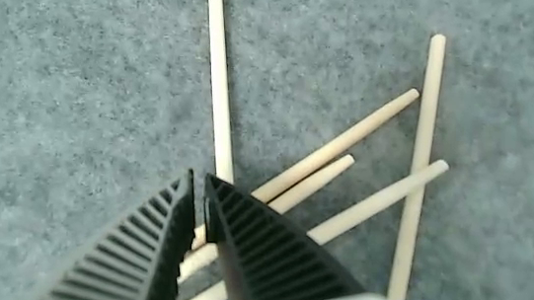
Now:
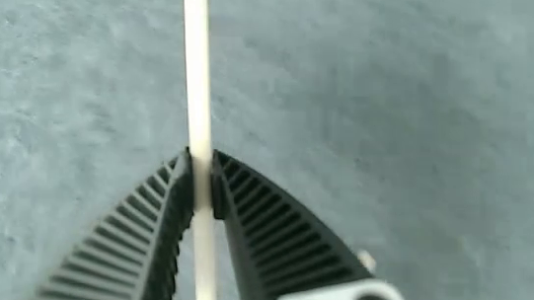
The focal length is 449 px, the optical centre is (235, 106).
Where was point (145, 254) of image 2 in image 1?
on the gripper
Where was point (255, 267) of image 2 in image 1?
on the gripper
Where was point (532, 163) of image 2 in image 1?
out of view
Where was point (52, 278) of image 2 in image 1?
on the gripper
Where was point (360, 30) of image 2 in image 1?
out of view
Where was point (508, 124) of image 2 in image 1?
out of view
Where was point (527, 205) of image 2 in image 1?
out of view
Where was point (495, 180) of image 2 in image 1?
out of view
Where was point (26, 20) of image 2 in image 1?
out of view
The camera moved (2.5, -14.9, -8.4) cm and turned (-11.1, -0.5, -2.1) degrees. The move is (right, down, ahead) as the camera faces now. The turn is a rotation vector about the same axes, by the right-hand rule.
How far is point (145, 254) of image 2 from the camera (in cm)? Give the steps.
Match in image 1: it moves with the camera, so can't triangulate
Depth ≈ 9.2 cm
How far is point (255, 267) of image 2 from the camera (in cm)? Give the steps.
Match in image 1: it moves with the camera, so can't triangulate
Depth ≈ 9.2 cm
